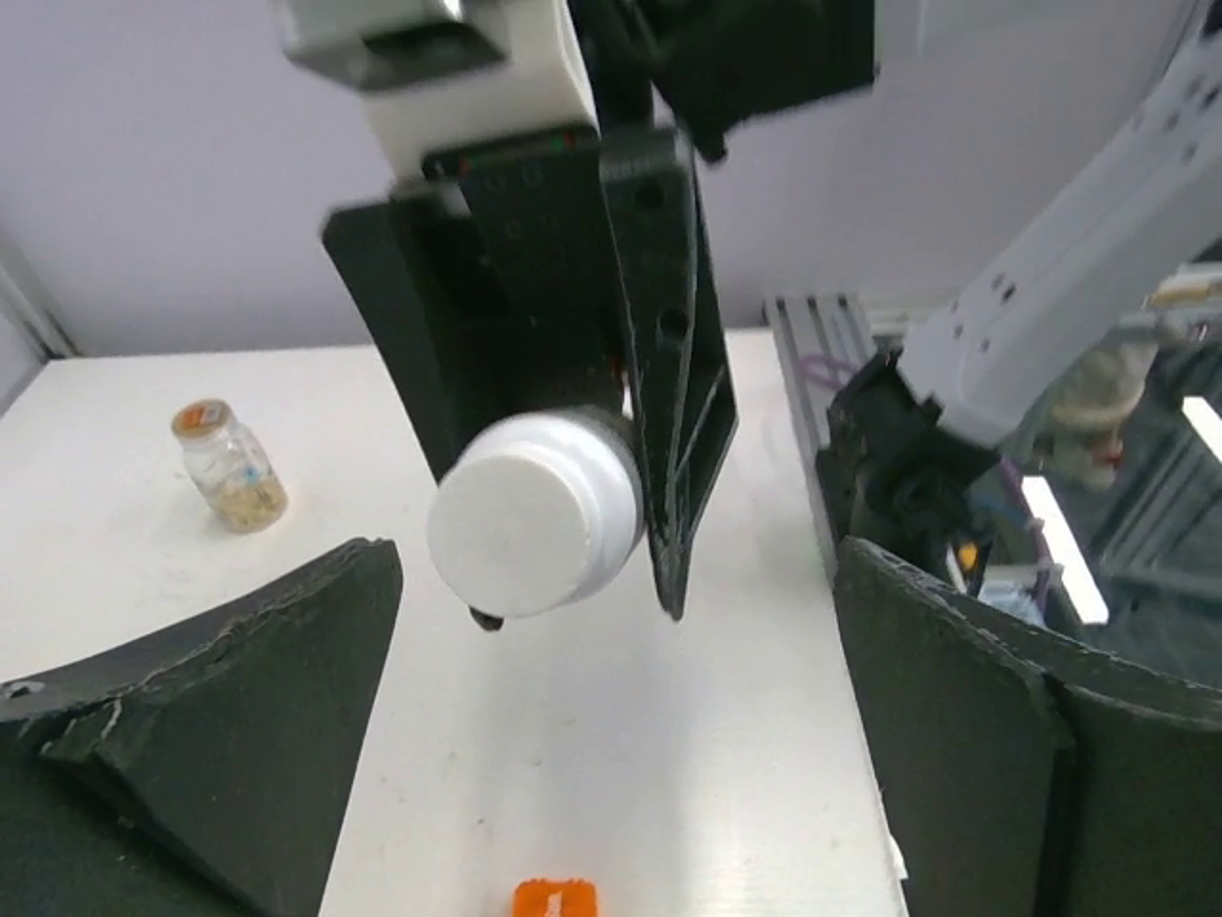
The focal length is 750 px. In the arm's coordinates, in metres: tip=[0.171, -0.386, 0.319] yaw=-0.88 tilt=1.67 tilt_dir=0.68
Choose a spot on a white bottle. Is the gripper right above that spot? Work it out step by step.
White bottle: pixel (537, 516)
Going straight down, the gripper lands: below the image
Gap right in the image ~ -0.017 m
Gap up in the image ~ 0.018 m
Image right, in the arm's axes = (cos(yaw), sin(yaw)) = (cos(-0.88), sin(-0.88)) = (0.637, -0.771)
Image up, in the arm's axes = (-sin(yaw), cos(yaw)) = (0.771, 0.637)
Move = gap right * image right + gap up * image up = -0.017 * (0.637, -0.771) + 0.018 * (0.771, 0.637) = (0.003, 0.025) m
Goal = tip + move = (0.171, -0.386) + (0.003, 0.025) = (0.174, -0.361) m
Length of the move = sqrt(0.003**2 + 0.025**2) = 0.025 m
Lined up (within 0.02 m)? 0.025 >= 0.02, so no
